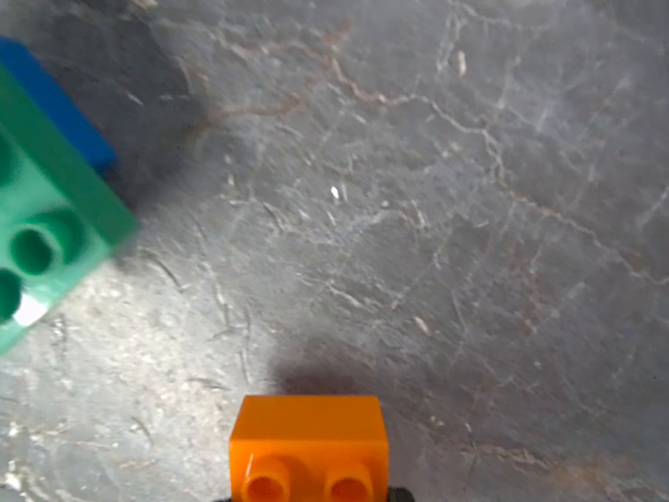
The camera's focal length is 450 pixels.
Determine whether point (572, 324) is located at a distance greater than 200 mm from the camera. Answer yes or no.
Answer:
no
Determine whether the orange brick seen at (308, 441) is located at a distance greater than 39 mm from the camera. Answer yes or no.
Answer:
yes
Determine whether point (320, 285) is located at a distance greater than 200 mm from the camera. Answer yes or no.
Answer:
no
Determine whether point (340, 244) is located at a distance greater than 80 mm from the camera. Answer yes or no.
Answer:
yes
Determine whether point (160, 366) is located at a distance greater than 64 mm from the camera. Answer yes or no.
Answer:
yes
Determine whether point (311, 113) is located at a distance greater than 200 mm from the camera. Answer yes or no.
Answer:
no
